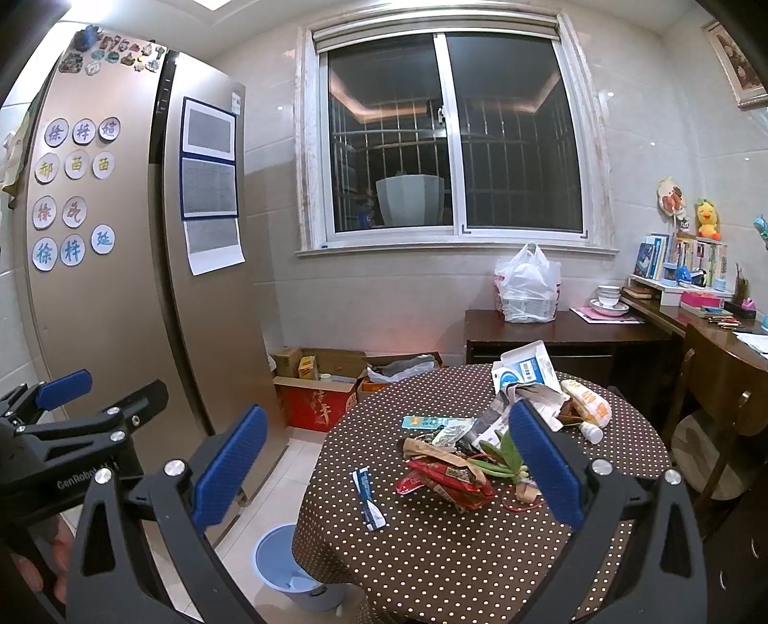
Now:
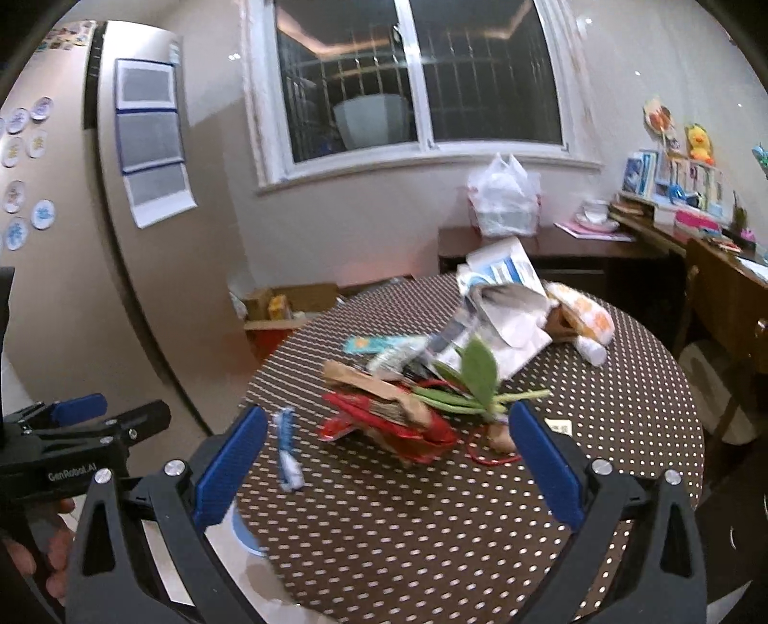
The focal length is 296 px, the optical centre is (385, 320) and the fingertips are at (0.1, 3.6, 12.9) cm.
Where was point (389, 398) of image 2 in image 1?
[460, 465]
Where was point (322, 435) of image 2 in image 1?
[394, 490]
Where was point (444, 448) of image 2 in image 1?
[488, 500]
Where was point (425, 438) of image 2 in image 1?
[481, 492]
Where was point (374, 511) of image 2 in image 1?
[437, 542]
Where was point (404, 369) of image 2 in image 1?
[456, 444]
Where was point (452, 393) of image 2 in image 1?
[490, 463]
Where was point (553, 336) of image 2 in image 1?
[564, 423]
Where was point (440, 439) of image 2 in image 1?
[487, 493]
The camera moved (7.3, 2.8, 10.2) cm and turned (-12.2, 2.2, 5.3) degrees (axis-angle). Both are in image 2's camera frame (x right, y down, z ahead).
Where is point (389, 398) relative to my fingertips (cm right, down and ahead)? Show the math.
In image 1: (460, 465)
Lens distortion: too large to triangulate
Depth by eye ≈ 19.7 cm
Right of the camera = (x − centre x) × depth / focal length = (389 − 385) × 19.7 / 296 = 0.3 cm
Down from the camera = (y − centre y) × depth / focal length = (398 − 320) × 19.7 / 296 = 5.2 cm
From the fingertips = (right, down, depth) − fingertips = (0.3, 5.2, 19.7) − (0.1, 3.6, 12.9) = (0.2, 1.6, 6.8) cm
Between the fingers? no
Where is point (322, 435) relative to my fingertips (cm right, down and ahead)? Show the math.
In image 1: (394, 490)
Lens distortion: too large to triangulate
Depth by eye ≈ 24.0 cm
Right of the camera ≈ -5.5 cm
Down from the camera ≈ 10.0 cm
From the fingertips = (right, down, depth) − fingertips = (-5.5, 10.0, 24.0) − (0.1, 3.6, 12.9) = (-5.6, 6.4, 11.1) cm
Between the fingers? no
